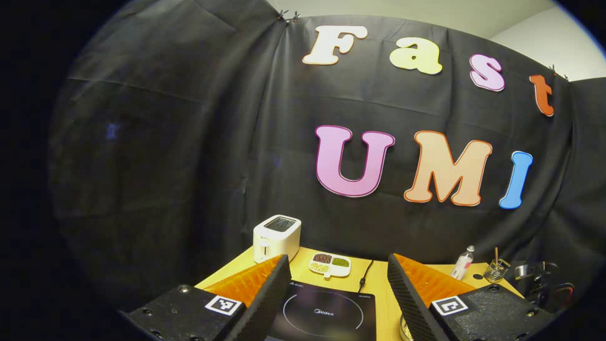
**Question:** Which of the spot at (292, 126) and the spot at (394, 227) is at the front, depth-wise?
**Answer:** The spot at (394, 227)

**Question:** what depth is the spot at (221, 97) at
A rough figure will do.
**Answer:** 67 cm

**Question:** Straight-line distance, the spot at (431, 250) to the spot at (292, 126)? A rough figure will do.
**Answer:** 86 cm

